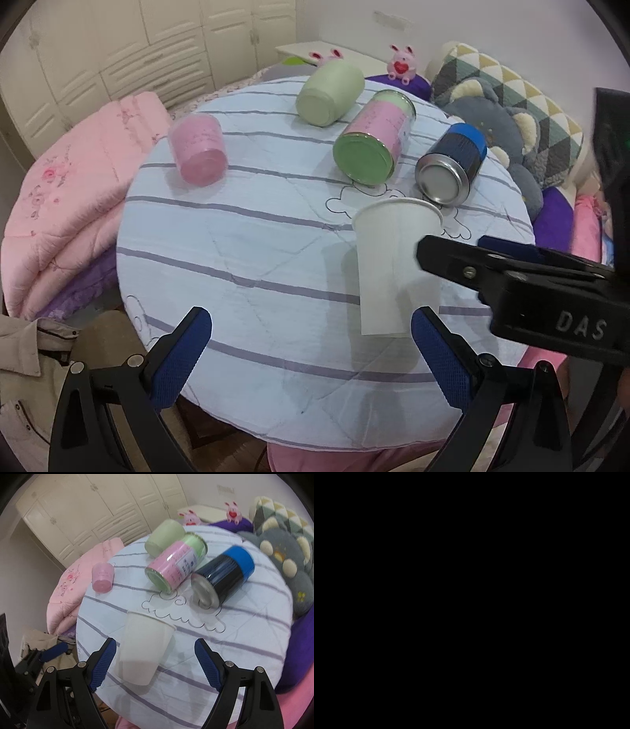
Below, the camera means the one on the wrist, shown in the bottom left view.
### Determine whether the cup at pixel column 143, row 648 is wider than 10 centimeters.
(a) No
(b) Yes
(a) No

